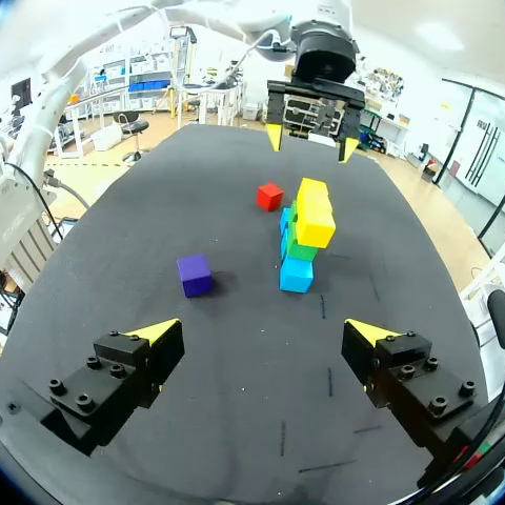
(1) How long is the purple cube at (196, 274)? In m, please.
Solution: 0.042 meters
